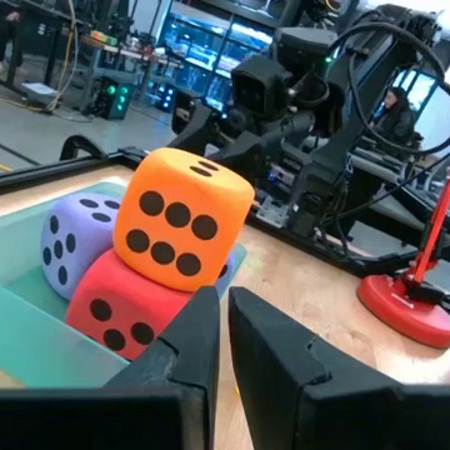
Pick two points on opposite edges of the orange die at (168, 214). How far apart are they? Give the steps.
Real size ≈ 7.5 cm
Edges: (124, 195), (232, 243)
Size in pixels = sqrt((232 - 124)^2 + (243 - 195)^2) = 118 px
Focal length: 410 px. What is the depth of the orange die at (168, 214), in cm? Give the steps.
Depth = focal length * real size / size in pixels = 410 * 7.5 / 118 = 26.1 cm
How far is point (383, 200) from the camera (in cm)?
109.7
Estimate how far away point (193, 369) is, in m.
0.063
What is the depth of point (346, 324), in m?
0.526
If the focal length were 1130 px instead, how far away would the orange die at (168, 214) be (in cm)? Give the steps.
Depth = focal length * real size / size in pixels = 1130 * 7.5 / 118 = 71.8 cm
